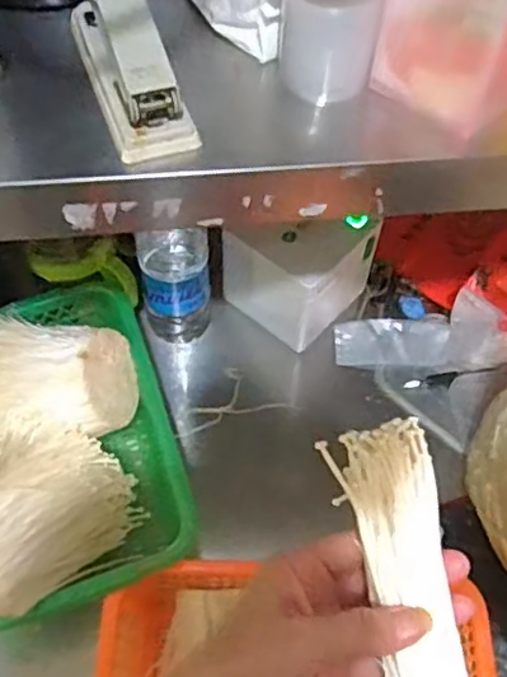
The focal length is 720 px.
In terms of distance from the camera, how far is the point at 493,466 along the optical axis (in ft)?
1.903

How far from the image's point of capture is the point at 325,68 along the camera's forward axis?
0.384 meters

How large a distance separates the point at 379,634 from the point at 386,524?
4.8 cm

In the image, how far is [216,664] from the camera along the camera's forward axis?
31.4 centimetres

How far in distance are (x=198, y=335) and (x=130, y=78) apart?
35.4cm

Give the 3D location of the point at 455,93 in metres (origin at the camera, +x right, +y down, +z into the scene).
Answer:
(0.096, -0.117, 0.347)

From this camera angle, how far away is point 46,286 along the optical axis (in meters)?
0.675

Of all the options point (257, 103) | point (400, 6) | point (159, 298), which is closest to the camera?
point (400, 6)

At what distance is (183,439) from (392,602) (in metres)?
0.378

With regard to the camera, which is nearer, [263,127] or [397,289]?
[263,127]

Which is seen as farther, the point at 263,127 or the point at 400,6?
the point at 263,127

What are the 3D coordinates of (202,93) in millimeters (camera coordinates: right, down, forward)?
(-31, -150, 448)

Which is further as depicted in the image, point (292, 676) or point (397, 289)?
point (397, 289)

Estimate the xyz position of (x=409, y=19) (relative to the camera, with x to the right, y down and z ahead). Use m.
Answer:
(0.073, -0.149, 0.343)

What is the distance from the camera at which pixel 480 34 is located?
322 millimetres

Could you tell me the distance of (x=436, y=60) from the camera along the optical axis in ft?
1.129

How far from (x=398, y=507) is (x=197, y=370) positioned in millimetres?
370

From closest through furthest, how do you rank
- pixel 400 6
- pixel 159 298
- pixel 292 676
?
1. pixel 292 676
2. pixel 400 6
3. pixel 159 298

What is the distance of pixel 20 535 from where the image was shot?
0.540 m

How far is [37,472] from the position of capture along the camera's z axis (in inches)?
21.41

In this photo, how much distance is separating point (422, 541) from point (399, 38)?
240mm

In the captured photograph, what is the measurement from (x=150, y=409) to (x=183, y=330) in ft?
0.262

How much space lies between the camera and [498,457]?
574mm
